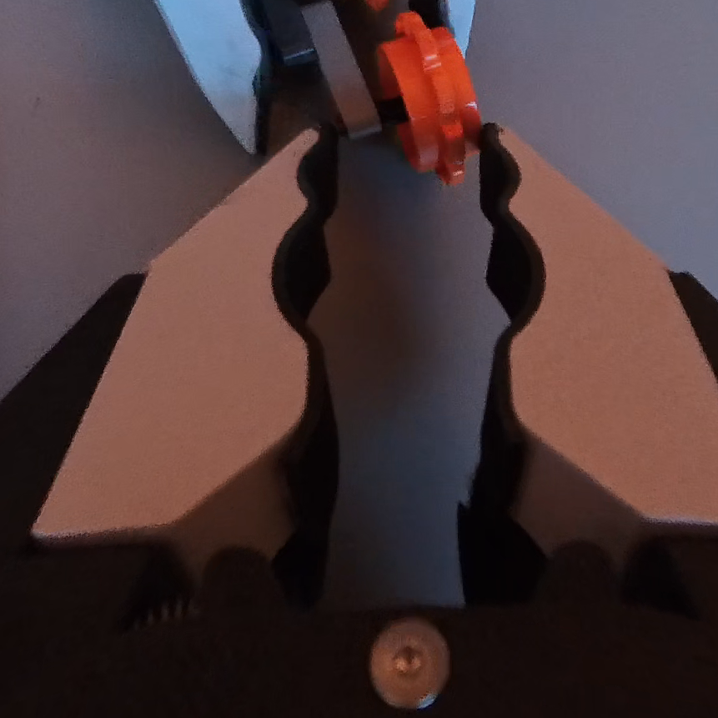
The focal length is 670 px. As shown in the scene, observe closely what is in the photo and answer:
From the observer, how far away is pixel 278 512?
0.257 feet

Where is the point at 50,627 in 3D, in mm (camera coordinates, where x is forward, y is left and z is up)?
(66, 25, -20)

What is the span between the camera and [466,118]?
13.3 cm

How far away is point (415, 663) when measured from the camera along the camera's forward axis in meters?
0.060

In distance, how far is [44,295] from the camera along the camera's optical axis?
5.54 inches

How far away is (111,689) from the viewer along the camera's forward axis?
2.29 inches

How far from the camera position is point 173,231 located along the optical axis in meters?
0.148

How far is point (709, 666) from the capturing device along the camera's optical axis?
0.180 ft

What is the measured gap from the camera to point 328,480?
14.8 cm

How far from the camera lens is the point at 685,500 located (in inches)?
2.67
